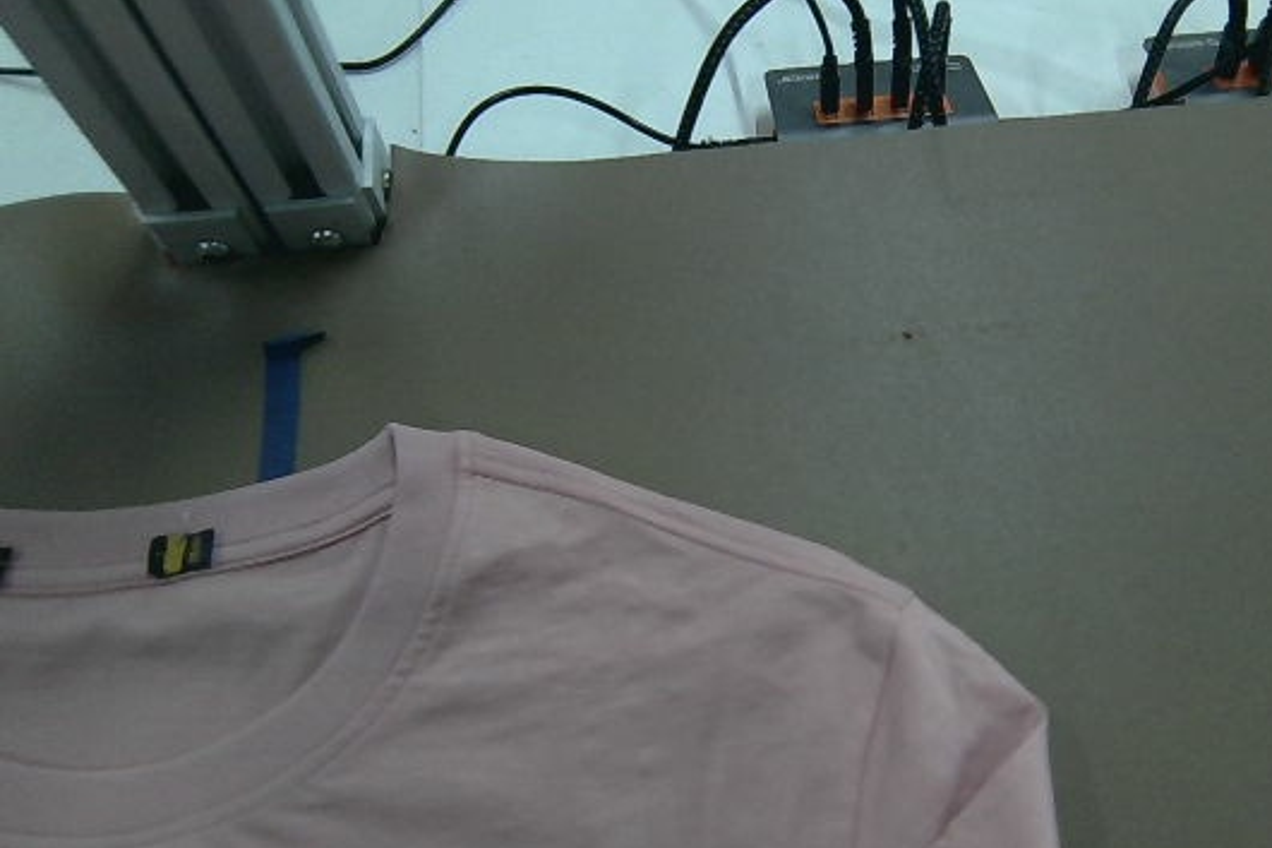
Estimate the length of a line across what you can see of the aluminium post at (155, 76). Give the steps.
True size ≈ 7.0 cm
Endpoints: (69, 119), (310, 0)
Size in pixels = √((310 - 69)² + (119 - 0)²) = 269 px
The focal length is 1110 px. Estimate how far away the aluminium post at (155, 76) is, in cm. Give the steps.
Depth = focal length × true size / size in pixels = 1110 × 7.0 / 269 = 28.9 cm
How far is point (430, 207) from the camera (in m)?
0.351
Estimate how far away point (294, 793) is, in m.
0.279
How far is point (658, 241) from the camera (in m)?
0.351
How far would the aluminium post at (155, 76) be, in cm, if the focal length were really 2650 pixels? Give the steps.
Depth = focal length × true size / size in pixels = 2650 × 7.0 / 269 = 69.0 cm
